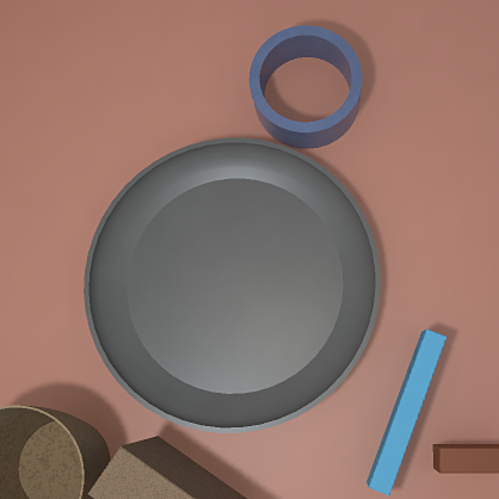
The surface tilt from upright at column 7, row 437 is 8°.
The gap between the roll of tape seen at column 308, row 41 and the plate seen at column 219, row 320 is 8 mm.
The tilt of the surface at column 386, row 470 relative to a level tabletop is 0°.
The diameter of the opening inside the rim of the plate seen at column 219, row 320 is 233 mm.
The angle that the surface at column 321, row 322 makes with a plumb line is 90°.
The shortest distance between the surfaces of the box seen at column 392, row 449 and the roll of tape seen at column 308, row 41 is 179 mm.
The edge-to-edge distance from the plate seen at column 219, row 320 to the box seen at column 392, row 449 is 39 mm.
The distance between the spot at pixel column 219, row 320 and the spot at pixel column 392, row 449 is 176 mm.
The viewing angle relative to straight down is 11°.
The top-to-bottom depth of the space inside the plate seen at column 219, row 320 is 20 mm.
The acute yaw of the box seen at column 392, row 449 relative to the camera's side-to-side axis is 68°.
